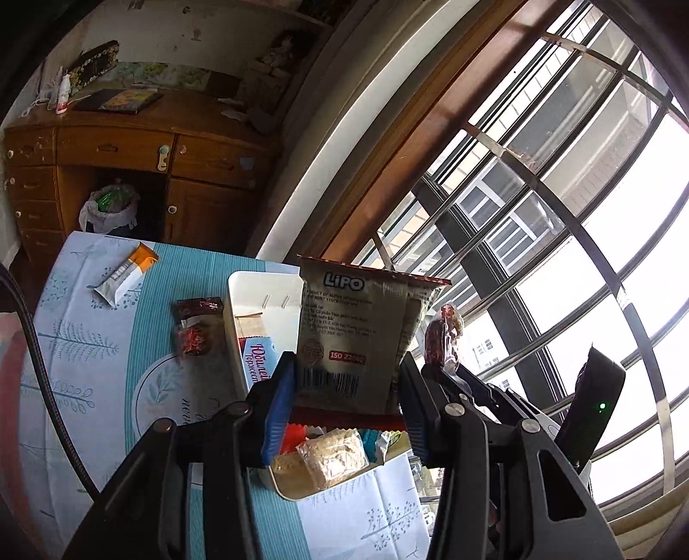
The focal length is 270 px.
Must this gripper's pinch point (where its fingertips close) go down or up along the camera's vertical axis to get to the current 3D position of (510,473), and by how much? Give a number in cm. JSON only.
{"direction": "down", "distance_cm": 1.9}

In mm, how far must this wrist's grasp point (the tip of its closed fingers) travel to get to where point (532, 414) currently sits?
182

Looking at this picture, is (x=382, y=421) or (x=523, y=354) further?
(x=523, y=354)

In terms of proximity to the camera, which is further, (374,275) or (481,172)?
(481,172)

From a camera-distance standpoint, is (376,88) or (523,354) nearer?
(523,354)

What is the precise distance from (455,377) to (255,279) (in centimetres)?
31.5

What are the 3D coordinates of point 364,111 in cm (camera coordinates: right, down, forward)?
(4.7, -39.7, 48.7)

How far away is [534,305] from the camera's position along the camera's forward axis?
37.2cm

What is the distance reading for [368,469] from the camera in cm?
28.6

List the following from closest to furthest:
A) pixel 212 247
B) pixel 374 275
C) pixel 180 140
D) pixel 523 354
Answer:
pixel 374 275, pixel 523 354, pixel 180 140, pixel 212 247

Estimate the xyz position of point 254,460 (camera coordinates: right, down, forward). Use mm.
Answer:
(-25, 47, 61)

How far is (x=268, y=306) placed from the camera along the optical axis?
0.47 m

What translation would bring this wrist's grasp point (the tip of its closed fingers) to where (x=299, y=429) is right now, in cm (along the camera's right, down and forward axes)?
(-5.2, 12.9, 15.3)

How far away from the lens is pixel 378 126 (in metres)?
0.56

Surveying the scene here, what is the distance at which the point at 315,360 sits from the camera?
0.11 meters

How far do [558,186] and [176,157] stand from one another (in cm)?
97.4

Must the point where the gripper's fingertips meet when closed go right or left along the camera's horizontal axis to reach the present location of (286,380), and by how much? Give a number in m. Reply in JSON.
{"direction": "left", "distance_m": 0.022}

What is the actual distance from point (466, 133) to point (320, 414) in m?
0.66

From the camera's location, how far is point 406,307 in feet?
0.34

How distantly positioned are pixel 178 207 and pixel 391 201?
72.3 cm

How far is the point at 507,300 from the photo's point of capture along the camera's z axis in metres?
0.42

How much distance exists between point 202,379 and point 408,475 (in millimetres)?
393

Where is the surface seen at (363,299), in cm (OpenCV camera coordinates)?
(0.8, 0.3, 10.5)

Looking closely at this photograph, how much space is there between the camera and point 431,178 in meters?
0.63

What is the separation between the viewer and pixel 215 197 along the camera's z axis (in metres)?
0.80

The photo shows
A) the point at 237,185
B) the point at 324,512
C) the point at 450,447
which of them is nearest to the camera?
the point at 450,447

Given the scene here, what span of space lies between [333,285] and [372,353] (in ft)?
0.11
